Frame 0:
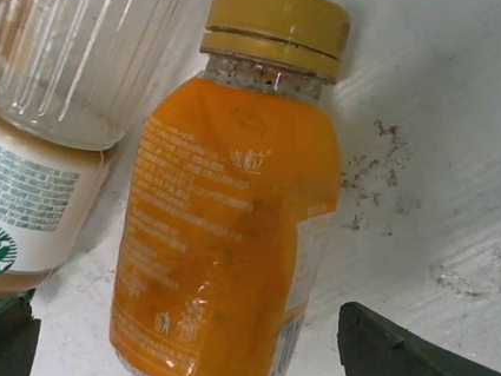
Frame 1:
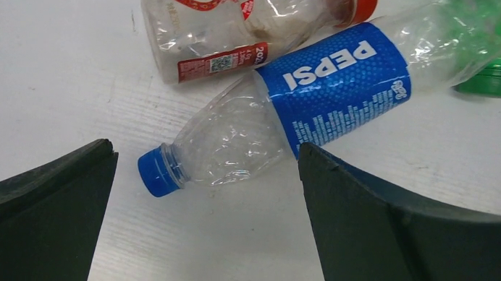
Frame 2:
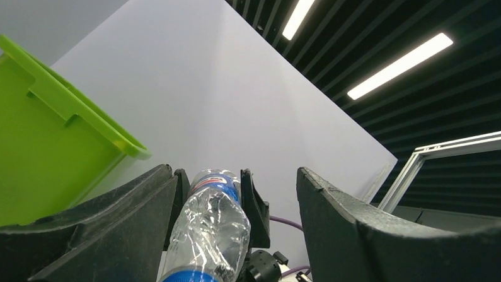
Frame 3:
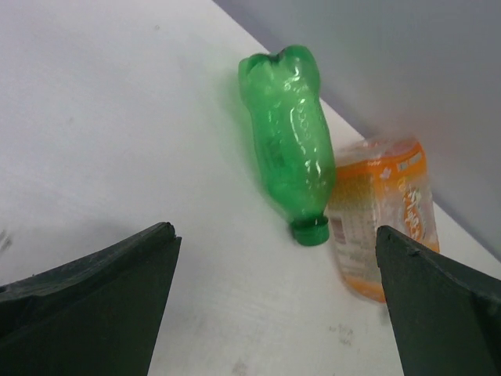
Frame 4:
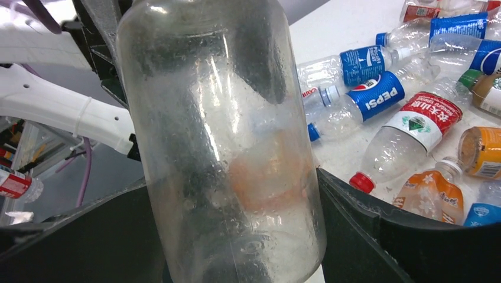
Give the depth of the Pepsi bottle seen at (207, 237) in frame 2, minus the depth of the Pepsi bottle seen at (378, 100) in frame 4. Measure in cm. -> -26.8 centimetres.
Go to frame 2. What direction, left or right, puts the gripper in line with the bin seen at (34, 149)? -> Left.
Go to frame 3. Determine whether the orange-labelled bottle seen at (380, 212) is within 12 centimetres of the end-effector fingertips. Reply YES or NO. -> NO.
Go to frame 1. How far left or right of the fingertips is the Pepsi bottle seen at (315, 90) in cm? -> Right 6.1 centimetres.
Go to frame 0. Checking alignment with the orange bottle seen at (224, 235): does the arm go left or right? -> Right.
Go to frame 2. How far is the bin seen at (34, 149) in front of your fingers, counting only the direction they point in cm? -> Approx. 17.7 centimetres.
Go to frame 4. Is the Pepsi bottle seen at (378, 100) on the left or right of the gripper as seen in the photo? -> Right.
